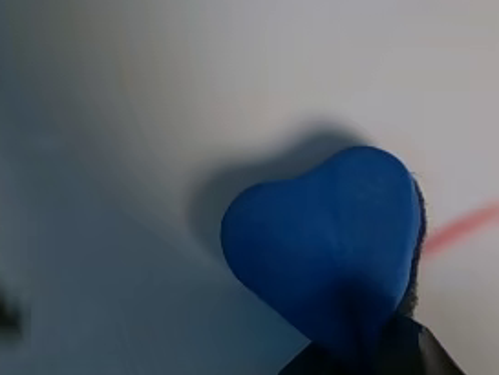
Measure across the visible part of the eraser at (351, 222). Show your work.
Real size ~ 3.5 cm
Endpoints: (276, 310), (402, 164)
Size in the image = sqrt((402 - 276)**2 + (310 - 164)**2) = 193 px
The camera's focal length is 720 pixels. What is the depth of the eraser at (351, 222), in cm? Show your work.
Distance from the camera = focal length * real size / size in the image = 720 * 3.5 / 193 = 13.1 cm
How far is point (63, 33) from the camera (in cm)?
15.5
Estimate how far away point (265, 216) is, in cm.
13.1
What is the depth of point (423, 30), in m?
0.15
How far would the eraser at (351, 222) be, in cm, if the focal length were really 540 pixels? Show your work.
Distance from the camera = focal length * real size / size in the image = 540 * 3.5 / 193 = 9.8 cm
